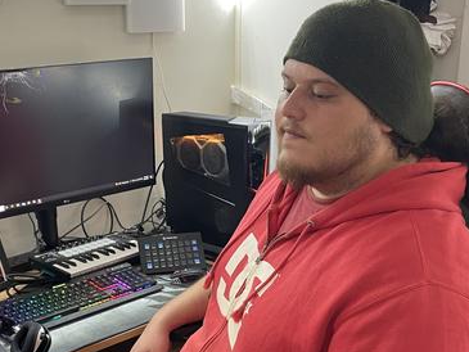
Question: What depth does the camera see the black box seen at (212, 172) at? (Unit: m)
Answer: Roughly 2.68 meters

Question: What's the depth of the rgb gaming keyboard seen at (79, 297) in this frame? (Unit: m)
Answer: Roughly 2.36 meters

